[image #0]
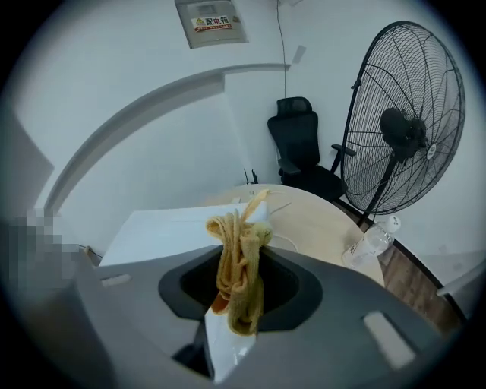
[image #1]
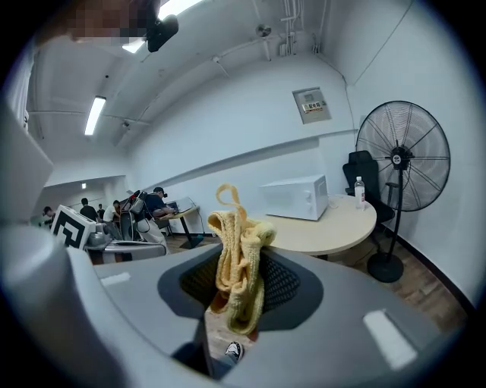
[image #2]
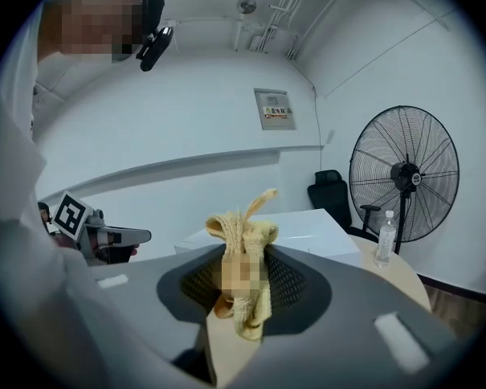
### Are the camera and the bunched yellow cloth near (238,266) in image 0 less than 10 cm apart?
yes

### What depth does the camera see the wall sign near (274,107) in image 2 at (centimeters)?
122 cm

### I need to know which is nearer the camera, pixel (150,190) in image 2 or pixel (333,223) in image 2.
pixel (333,223) in image 2

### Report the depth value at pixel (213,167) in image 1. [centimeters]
215 cm

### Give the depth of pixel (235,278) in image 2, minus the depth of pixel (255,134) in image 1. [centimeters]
-158 cm

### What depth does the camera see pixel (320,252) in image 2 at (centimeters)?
19 cm

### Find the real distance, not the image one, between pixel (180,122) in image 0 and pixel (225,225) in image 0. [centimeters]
103 cm

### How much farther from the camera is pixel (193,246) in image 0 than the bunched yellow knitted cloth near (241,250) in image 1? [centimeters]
6 cm

